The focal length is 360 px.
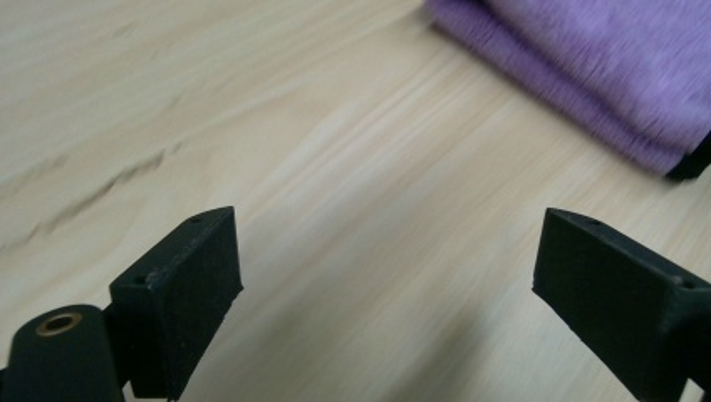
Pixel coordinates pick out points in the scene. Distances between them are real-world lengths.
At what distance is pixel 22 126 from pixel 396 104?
0.515 feet

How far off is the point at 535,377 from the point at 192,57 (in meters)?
0.19

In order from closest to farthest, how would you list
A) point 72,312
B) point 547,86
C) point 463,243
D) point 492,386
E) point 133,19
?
point 72,312
point 492,386
point 463,243
point 547,86
point 133,19

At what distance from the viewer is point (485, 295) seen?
123 millimetres

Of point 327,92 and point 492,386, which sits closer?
point 492,386

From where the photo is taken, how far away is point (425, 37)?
0.602 feet

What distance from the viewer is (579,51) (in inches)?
6.10

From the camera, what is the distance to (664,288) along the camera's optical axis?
6.2 centimetres

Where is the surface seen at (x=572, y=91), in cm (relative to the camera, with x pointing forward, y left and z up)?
(15.7, -9.5, 4.7)

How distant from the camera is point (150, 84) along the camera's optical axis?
162mm

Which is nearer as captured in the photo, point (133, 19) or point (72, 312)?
point (72, 312)

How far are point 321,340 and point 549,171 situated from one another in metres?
0.11

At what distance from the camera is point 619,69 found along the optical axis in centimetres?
15.3

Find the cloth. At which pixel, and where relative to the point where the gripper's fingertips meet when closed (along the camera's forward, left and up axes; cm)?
(604, 67), offset (4.0, -9.6, 6.3)

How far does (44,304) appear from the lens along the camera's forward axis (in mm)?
117

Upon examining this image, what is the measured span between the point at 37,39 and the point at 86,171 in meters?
0.09

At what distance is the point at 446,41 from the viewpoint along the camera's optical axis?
18.3 cm

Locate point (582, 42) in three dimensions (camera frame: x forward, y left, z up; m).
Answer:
(0.155, -0.099, 0.068)
